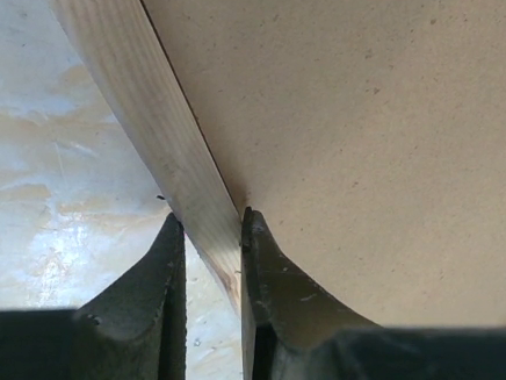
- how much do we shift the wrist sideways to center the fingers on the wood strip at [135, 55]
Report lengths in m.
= left by 0.019
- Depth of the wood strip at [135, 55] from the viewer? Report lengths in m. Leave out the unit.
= 0.117
